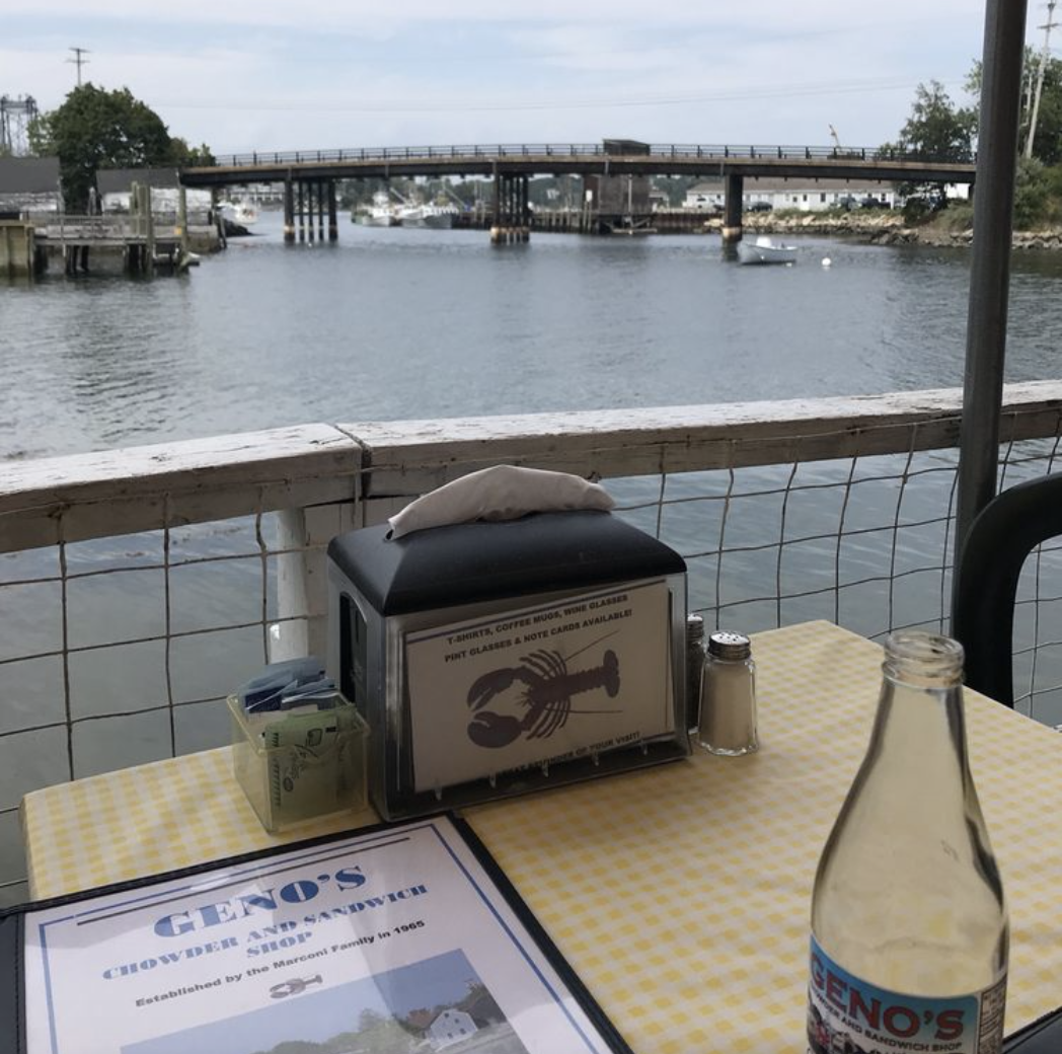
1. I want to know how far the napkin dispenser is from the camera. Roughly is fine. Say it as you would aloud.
one hundred four centimetres
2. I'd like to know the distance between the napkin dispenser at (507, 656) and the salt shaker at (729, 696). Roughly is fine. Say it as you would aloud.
thirteen centimetres
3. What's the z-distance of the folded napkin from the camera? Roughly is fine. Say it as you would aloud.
one hundred four centimetres
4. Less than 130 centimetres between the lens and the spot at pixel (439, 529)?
yes
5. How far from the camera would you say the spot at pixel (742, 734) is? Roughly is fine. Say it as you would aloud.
one hundred five centimetres
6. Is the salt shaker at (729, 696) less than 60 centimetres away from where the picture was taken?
no
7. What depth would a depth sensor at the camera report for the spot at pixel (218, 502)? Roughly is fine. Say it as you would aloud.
one hundred seven centimetres
